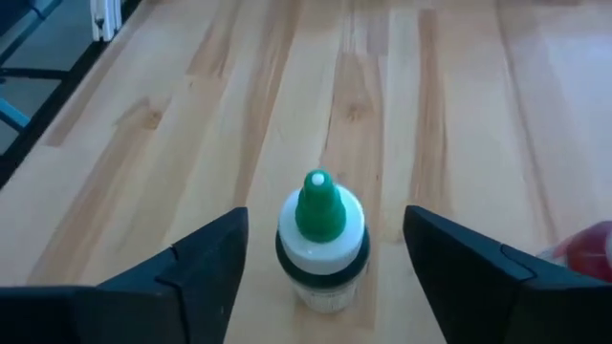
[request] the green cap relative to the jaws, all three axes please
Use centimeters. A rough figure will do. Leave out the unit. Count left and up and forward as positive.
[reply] 1, 2, -2
